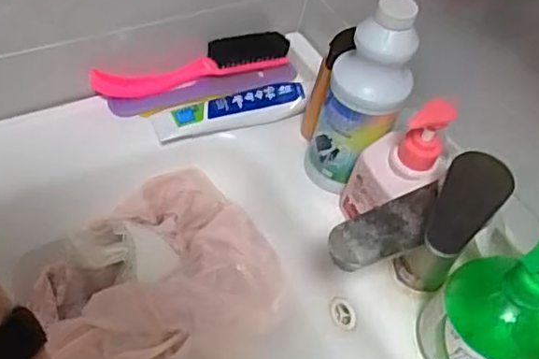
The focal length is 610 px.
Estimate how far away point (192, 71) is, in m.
0.65
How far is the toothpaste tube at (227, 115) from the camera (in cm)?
62.1
